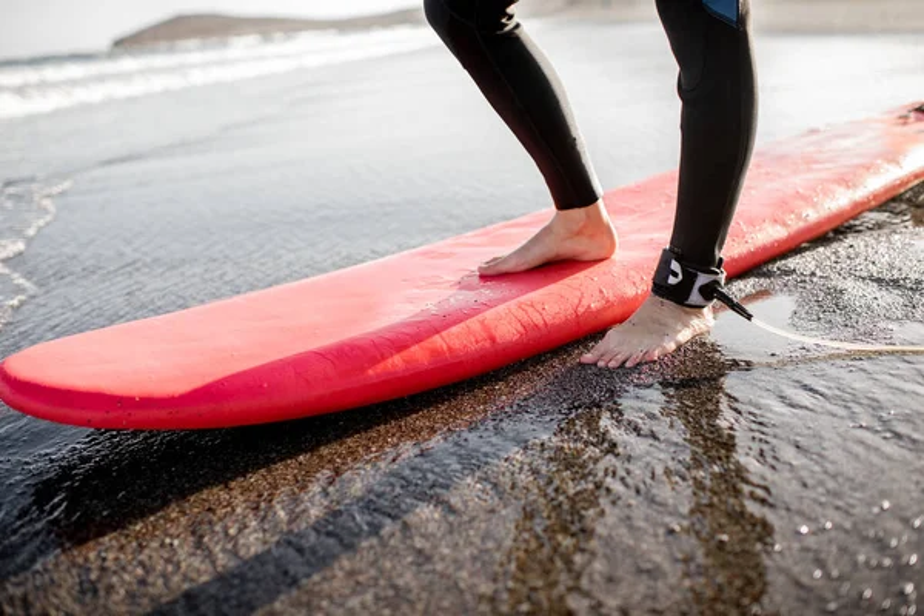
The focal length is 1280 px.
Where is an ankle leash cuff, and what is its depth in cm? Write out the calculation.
Location: (686, 282)
Opposite edges: (655, 274), (723, 285)
Size in the image = sqrt((723 - 655)^2 + (285 - 274)^2) = 69 px
Real size ≈ 10.5 cm
Depth = focal length * real size / size in the image = 1280 * 10.5 / 69 = 194.8 cm
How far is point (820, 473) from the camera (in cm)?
162.6
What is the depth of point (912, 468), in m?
1.62
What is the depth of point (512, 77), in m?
2.09
